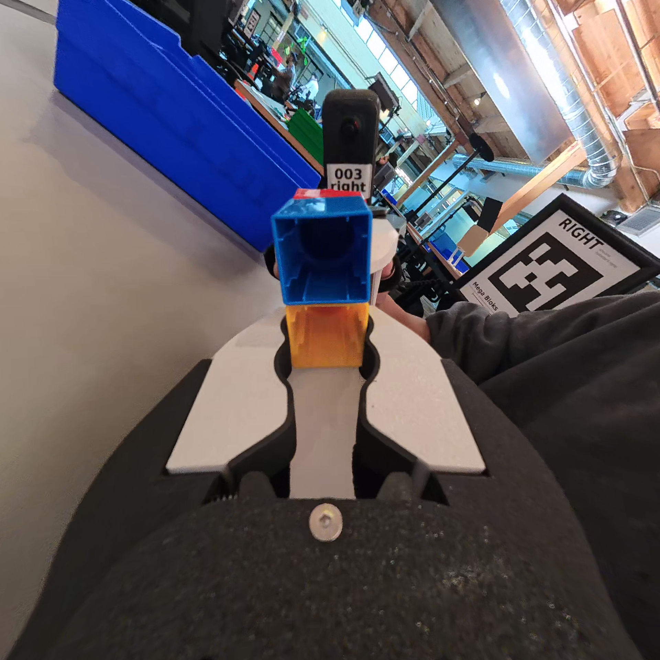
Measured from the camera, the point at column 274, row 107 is one thousand six hundred ninety-six millimetres away.
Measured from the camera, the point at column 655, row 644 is one hundred ninety-four millimetres away.
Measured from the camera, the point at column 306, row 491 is one hundred ninety-eight millimetres away.
